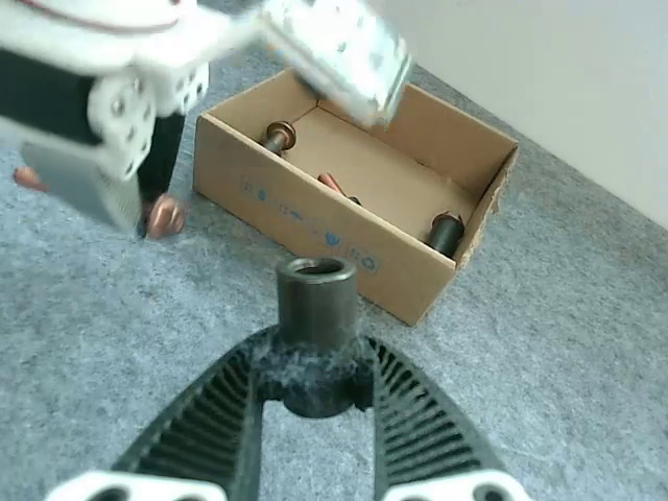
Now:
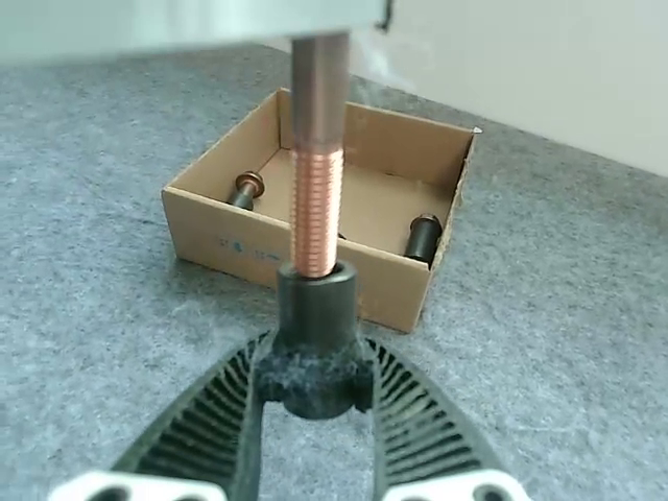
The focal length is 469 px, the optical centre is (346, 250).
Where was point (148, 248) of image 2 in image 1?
hidden
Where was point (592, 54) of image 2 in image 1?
[646, 99]
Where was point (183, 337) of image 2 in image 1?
[184, 272]
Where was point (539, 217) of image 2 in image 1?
[555, 245]
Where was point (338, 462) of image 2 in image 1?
[319, 437]
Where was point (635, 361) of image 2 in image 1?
[620, 408]
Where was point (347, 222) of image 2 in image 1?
[370, 200]
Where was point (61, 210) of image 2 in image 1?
hidden
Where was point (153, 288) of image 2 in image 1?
hidden
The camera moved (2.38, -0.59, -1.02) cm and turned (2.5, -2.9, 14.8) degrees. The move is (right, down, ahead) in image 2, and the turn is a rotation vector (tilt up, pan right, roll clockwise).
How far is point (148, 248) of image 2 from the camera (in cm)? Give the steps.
Same point in image 1: hidden, so can't triangulate
Depth ~ 30.0 cm
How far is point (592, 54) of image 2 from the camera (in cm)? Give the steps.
Same point in image 1: (646, 99)
Lens distortion: small
Without the rotation = (646, 99) rotated by (-2.5, 2.9, -14.8) degrees = (628, 41)
Parallax in x = 628 - 592 = 36 px
Pixels from centre = 628 - 346 = 282 px
Depth = (focal length * move right - pixels from centre * move ahead) / parallax = (469 * 2.38 - 282 * (-1.02)) / 36 = (1116.22 - (-287.64)) / 36 = 1403.86 / 36 = 39.0 cm
